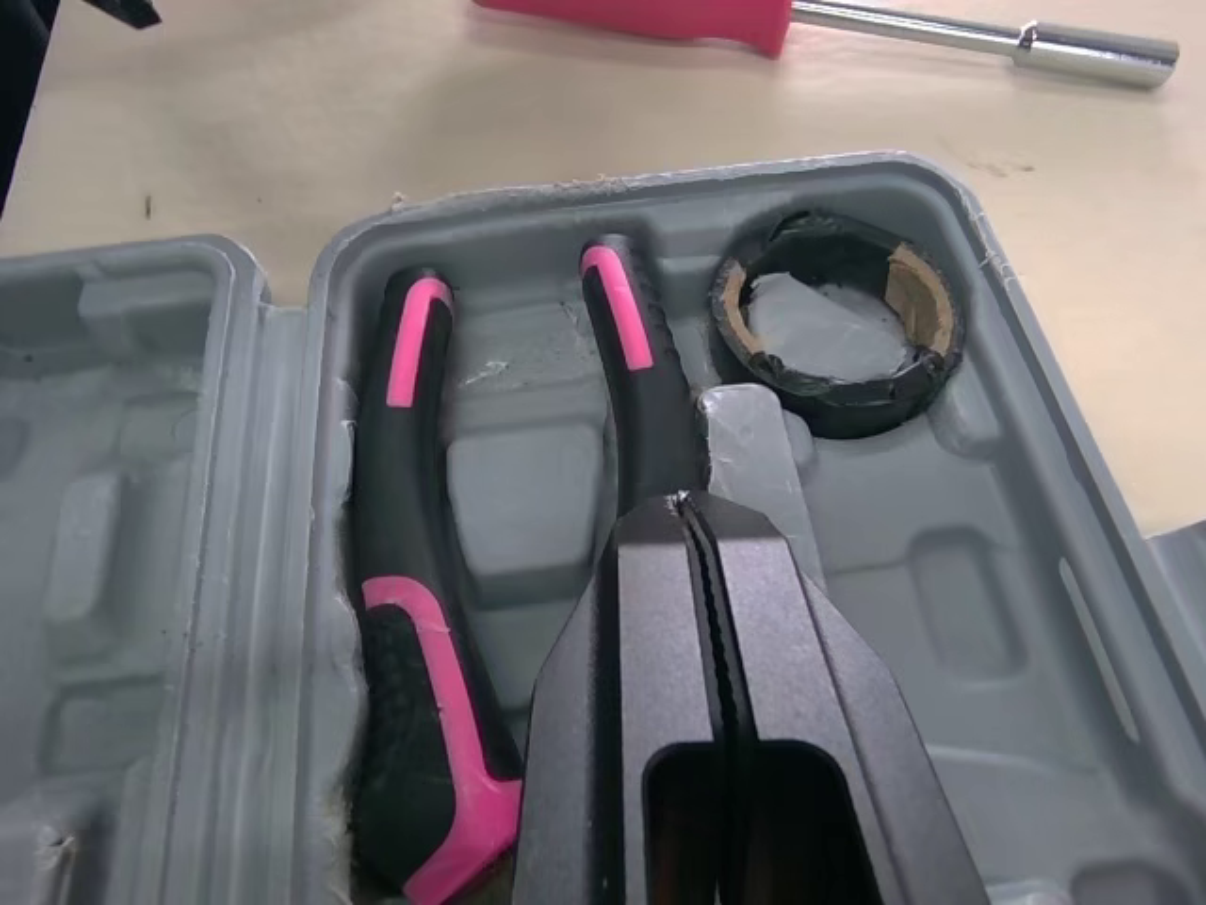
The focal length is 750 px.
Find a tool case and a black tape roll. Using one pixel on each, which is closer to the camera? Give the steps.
Tool case: at (181, 692), depth ~ 10.0 cm
Black tape roll: at (826, 249), depth ~ 13.9 cm
Compare the depths: 10.0 < 13.9
Closer: tool case
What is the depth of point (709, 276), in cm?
14.0
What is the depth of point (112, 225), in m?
0.165
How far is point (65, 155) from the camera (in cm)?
17.6
